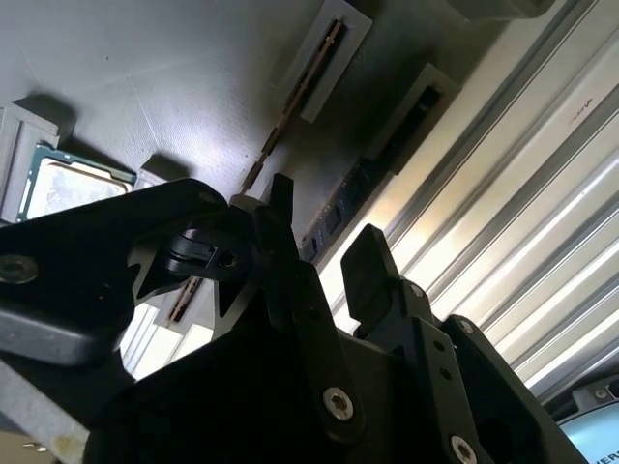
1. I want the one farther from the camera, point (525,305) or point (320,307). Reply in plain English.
The farther one is point (525,305).
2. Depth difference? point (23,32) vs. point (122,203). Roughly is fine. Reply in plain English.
Point (23,32) sits 37mm further back.
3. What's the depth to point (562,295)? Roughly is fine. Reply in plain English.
Somewhere near 203mm.
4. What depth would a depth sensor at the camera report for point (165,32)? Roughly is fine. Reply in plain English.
Approximately 130mm.
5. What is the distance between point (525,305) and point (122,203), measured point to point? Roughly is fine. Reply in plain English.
~204mm
